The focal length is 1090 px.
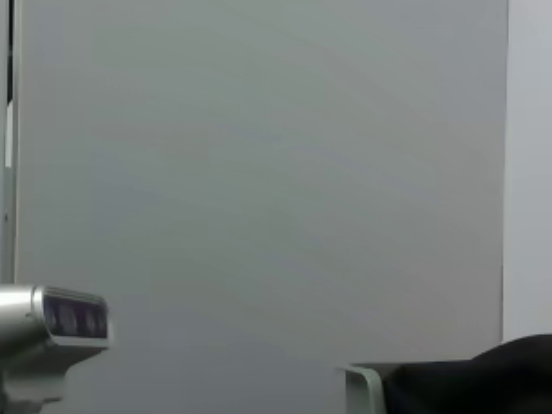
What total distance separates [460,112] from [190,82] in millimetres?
215

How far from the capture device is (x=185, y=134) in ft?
2.53

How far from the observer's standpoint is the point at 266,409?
79.0cm

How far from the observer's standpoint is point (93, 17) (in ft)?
2.46

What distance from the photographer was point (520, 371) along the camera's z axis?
0.58m

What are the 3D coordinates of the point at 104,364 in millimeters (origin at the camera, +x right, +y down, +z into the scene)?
(-119, 109, 753)

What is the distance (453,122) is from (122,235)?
271 millimetres

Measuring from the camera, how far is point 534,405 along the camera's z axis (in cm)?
53.8

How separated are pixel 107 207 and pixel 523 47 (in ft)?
1.12

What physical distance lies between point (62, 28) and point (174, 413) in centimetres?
27.9

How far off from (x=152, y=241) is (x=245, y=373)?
117mm

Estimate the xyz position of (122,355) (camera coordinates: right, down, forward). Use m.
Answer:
(-0.107, 0.103, 0.758)

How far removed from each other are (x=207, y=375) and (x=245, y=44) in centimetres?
23.9

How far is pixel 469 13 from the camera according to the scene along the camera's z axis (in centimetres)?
85.0

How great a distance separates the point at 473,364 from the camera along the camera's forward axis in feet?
1.94

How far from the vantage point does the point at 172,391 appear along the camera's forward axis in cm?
76.8

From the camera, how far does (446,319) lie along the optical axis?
0.84m

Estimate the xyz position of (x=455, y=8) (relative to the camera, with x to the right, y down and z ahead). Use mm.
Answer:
(136, -152, 846)
